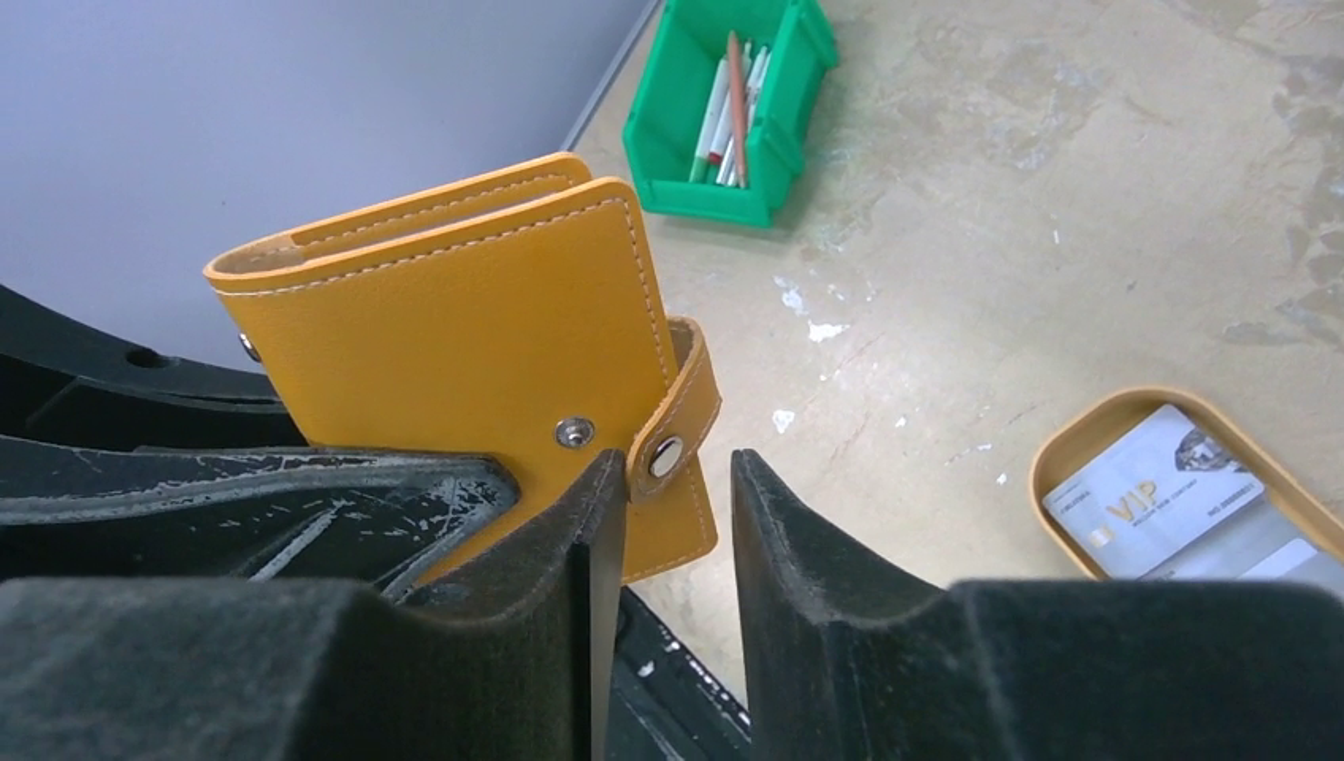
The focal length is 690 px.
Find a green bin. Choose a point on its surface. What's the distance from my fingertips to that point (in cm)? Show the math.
Where the fingertips would meet: at (677, 462), depth: about 15.0 cm
Green bin: at (777, 154), depth: about 49.5 cm
Ahead = object depth - fingertip depth = 49.5 - 15.0 = 34.5 cm
Right of the fingertips: about 6.8 cm
Down from the fingertips: about -18.6 cm
Distance = sqrt(ahead^2 + right^2 + down^2) = sqrt(34.5^2 + 6.8^2 + (-18.6)^2) = 39.8 cm
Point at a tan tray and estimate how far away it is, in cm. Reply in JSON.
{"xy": [1103, 424], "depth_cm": 38.1}
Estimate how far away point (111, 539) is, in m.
0.13
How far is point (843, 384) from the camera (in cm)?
48.6
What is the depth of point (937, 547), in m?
0.44
